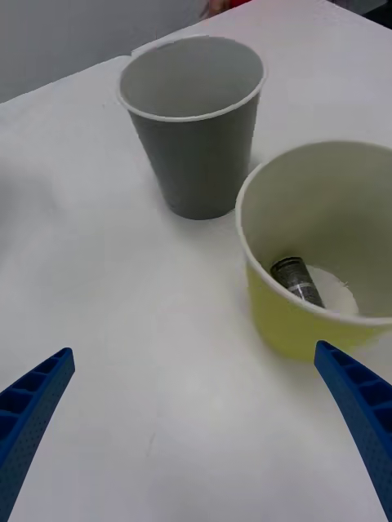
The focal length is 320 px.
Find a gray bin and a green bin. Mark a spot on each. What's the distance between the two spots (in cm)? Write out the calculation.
Gray bin: at (197, 164), depth ≈ 44.7 cm
Green bin: at (286, 327), depth ≈ 32.8 cm
Gap in the image plane ≈ 22.2 cm
Depth gap = 44.7 - 32.8 = 11.9 cm
Total distance = √(gap in the image plane² + depth gap²) = √(22.2² + 11.9²) = 25.2 cm
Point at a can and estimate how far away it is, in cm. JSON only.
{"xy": [295, 279], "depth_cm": 44.0}
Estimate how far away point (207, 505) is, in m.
0.367
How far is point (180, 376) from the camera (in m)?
0.448
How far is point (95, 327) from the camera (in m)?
0.493
